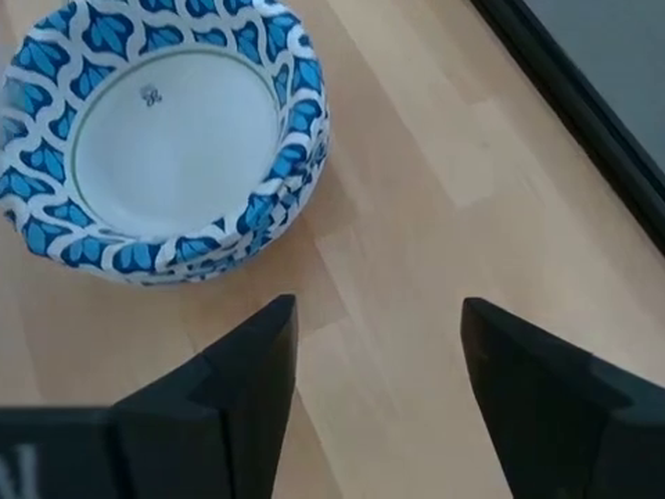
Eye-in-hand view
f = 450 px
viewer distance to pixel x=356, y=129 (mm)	312
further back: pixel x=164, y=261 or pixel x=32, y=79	pixel x=32, y=79
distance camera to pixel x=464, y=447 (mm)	250
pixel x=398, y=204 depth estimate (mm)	295
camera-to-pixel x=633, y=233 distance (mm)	286
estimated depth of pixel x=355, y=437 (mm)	253
